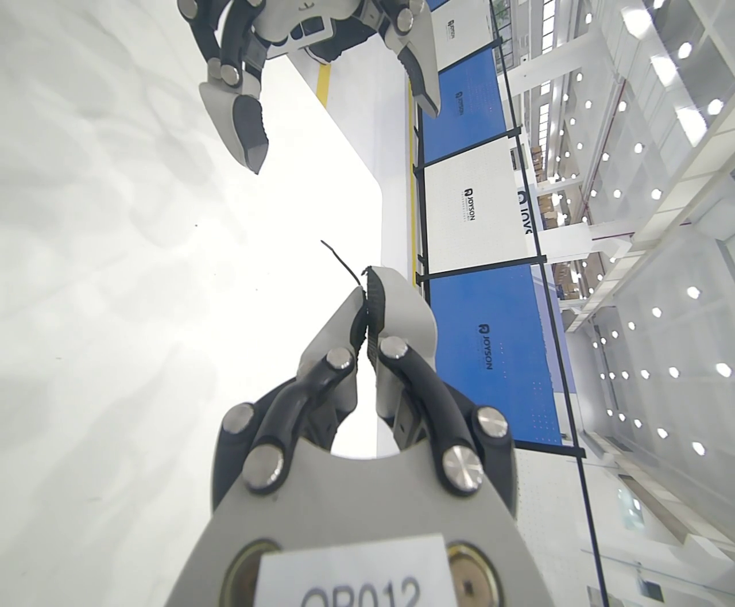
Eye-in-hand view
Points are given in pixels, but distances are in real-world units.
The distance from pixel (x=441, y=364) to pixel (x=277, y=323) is 88in.
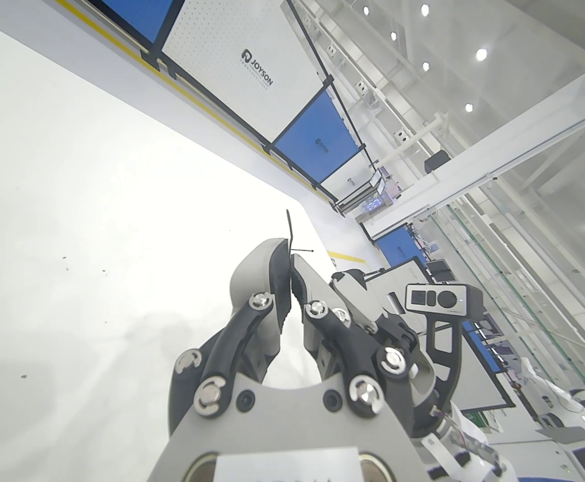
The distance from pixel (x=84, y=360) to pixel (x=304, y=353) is 11in.
